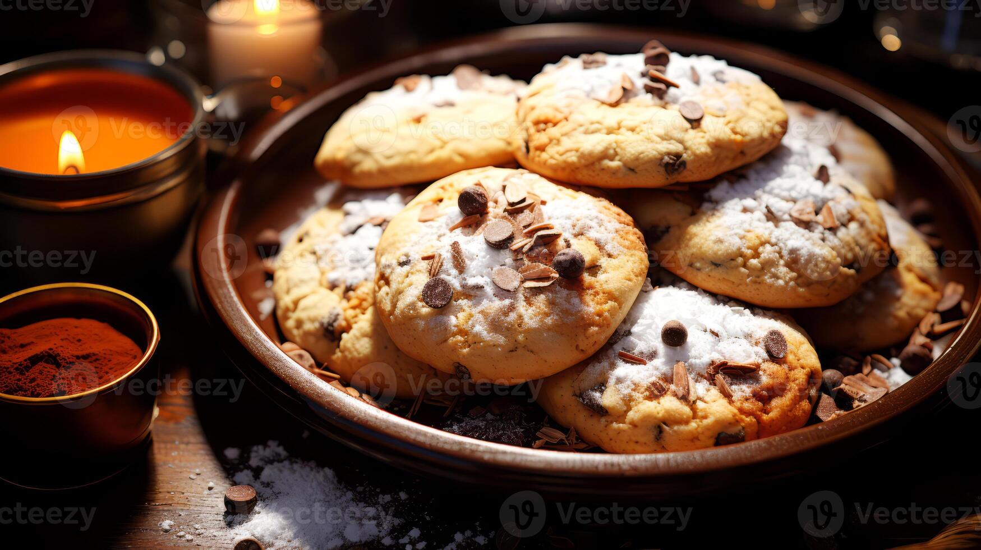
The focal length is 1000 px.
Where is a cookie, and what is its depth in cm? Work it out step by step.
Position in the image: (689, 377)
Edges: (538, 399), (816, 357)
Span in the image = sqrt((816 - 538)^2 + (399 - 357)^2) = 281 px
True span: about 7.8 cm
Distance = focal length * true span / span in the image = 1000 * 7.8 / 281 = 27.8 cm
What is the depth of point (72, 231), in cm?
30.8
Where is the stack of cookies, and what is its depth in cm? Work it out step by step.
Position in the image: (611, 251)
Edges: (302, 227), (954, 286)
Span in the image = sqrt((954 - 302)^2 + (286 - 227)^2) = 655 px
True span: about 19.2 cm
Distance = focal length * true span / span in the image = 1000 * 19.2 / 655 = 29.3 cm
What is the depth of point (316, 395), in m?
0.267
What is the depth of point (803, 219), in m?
0.294
